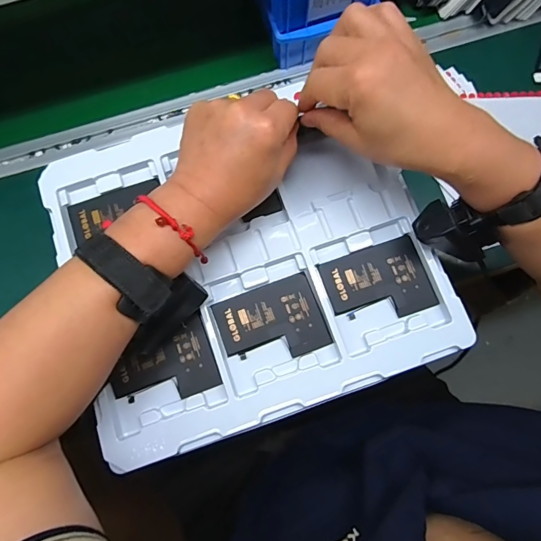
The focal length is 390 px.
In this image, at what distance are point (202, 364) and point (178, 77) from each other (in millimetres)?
488

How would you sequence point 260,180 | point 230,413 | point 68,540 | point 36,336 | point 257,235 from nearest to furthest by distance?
1. point 68,540
2. point 36,336
3. point 260,180
4. point 230,413
5. point 257,235

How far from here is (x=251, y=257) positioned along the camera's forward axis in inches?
13.80

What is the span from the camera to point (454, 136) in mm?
264

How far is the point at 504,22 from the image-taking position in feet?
1.767

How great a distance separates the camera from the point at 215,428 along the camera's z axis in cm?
31.6

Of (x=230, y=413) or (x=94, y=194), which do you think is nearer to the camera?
(x=230, y=413)

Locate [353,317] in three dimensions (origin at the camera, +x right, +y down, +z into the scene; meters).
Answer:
(0.073, 0.041, 0.347)

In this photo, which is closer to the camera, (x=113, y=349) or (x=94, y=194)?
(x=113, y=349)

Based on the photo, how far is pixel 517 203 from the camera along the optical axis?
289mm

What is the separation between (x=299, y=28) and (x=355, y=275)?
1.041 ft

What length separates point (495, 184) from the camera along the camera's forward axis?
0.922ft

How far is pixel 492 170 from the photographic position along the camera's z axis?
0.277 meters

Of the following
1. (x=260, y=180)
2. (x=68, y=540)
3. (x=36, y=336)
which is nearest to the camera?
(x=68, y=540)

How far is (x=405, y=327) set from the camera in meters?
0.346

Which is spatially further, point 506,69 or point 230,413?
point 506,69

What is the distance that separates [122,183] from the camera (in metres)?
0.372

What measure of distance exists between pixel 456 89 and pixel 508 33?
118 mm

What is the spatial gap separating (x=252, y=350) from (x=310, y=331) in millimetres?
53

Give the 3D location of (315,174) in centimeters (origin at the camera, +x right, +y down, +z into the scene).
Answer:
(4.2, -9.0, 37.1)

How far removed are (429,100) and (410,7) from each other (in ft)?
1.322

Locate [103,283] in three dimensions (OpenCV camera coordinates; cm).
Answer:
(-10.5, 0.8, 24.8)

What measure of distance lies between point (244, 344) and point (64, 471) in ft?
0.511
